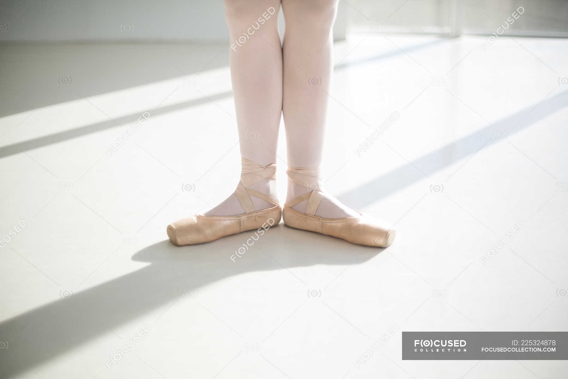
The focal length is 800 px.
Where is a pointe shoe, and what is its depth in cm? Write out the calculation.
Pixel: (230, 223)
Edges: (175, 244), (275, 178)
Size in pixels = √((275 − 175)² + (244 − 178)²) = 120 px
Real size ≈ 23.0 cm
Depth = focal length × real size / size in pixels = 800 × 23.0 / 120 = 153.3 cm
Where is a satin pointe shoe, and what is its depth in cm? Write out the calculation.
Pixel: (332, 226)
Edges: (288, 177), (388, 245)
Size in pixels = √((388 − 288)² + (245 − 177)²) = 121 px
Real size ≈ 23.1 cm
Depth = focal length × real size / size in pixels = 800 × 23.1 / 121 = 152.7 cm
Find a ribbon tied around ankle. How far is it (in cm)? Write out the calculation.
Pixel: (251, 179)
Edges: (246, 212), (258, 164)
Size in pixels = √((258 − 246)² + (212 − 164)²) = 49 px
Real size ≈ 9.7 cm
Depth = focal length × real size / size in pixels = 800 × 9.7 / 49 = 158.4 cm
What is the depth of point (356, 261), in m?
1.452
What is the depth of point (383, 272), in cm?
141.1
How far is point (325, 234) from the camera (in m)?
1.555
